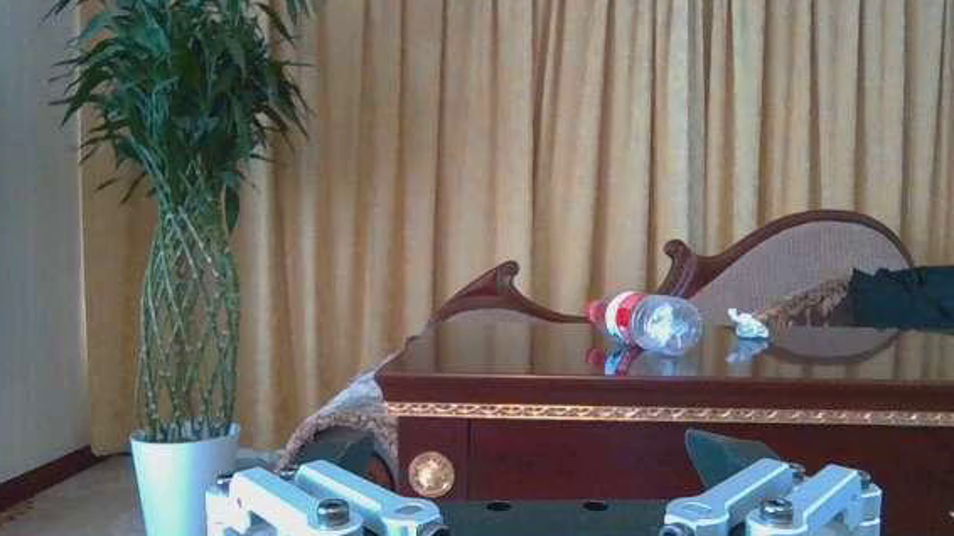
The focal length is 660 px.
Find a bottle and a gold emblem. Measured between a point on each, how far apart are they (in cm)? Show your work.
Bottle: pixel (661, 324), depth ≈ 71.6 cm
Gold emblem: pixel (430, 471), depth ≈ 62.1 cm
Offset across the image ≈ 27.4 cm
Depth offset = 71.6 - 62.1 = 9.5 cm
Total distance = √(offset across the image² + depth offset²) = √(27.4² + 9.5²) = 29.0 cm
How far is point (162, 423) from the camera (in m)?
2.04
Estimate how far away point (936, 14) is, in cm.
264.7
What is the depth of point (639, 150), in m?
2.64
